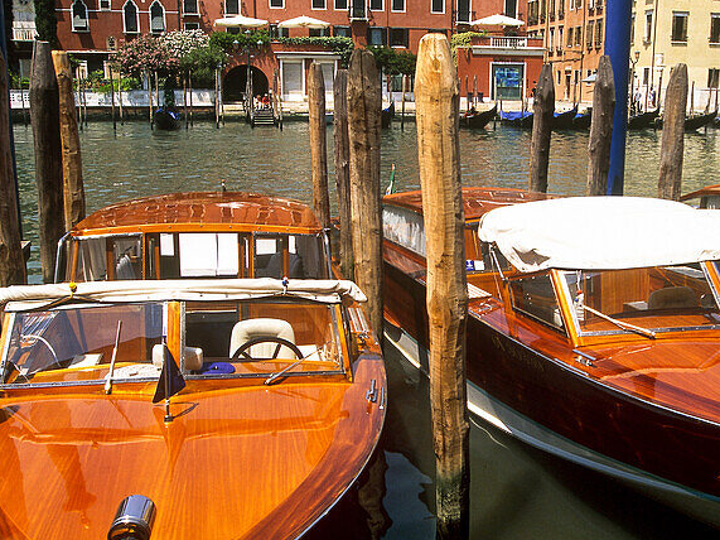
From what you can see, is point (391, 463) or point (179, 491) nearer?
point (179, 491)

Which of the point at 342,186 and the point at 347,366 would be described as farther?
the point at 342,186

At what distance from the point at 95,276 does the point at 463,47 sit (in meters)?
37.1

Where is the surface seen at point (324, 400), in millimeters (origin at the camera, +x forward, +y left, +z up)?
(4682, 188, -734)

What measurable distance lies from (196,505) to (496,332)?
2.88m

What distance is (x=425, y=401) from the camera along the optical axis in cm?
756

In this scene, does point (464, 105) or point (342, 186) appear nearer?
point (342, 186)

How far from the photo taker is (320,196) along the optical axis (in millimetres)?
10466

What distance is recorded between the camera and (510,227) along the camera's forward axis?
6.01 meters

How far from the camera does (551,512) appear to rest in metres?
5.58

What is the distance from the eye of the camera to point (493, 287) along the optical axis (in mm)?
6801

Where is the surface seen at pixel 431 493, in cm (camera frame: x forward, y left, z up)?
(596, -53, -163)

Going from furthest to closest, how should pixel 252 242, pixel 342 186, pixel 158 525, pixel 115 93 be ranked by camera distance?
pixel 115 93 > pixel 342 186 > pixel 252 242 > pixel 158 525

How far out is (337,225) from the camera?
1118 cm

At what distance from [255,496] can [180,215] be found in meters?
2.84

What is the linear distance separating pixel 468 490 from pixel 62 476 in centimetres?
228

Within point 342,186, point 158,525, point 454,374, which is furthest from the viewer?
point 342,186

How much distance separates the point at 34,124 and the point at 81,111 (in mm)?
31300

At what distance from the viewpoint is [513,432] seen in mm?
6258

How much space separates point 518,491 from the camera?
19.3 feet

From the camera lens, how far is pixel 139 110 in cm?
3991

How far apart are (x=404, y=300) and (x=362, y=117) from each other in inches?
74.1

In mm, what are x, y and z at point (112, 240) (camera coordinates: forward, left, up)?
(6076, 1718, 212)
